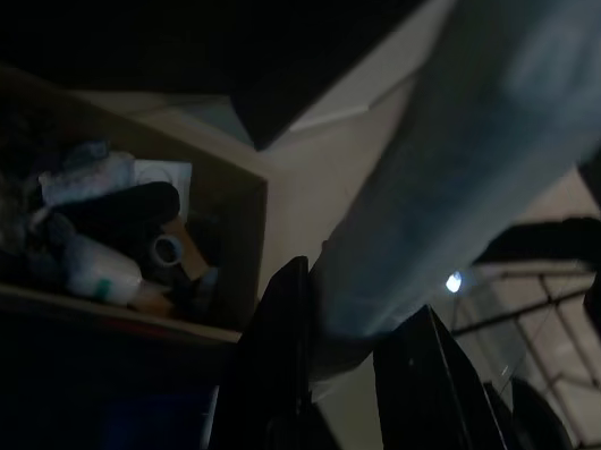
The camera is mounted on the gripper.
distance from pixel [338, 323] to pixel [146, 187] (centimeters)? Roughly 67.2 centimeters.
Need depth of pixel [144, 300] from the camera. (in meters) Somewhere near 0.674 meters.
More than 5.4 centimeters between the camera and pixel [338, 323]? Yes
